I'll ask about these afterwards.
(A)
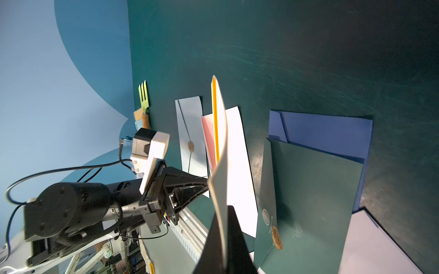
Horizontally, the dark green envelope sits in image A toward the right.
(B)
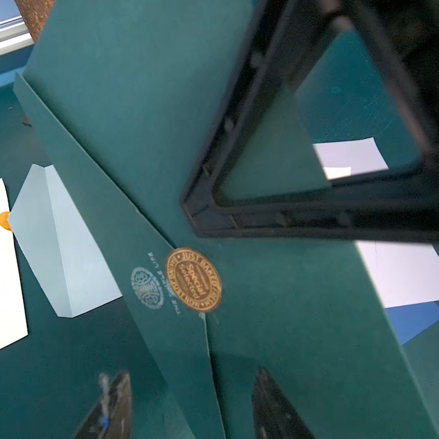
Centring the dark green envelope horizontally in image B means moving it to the right.
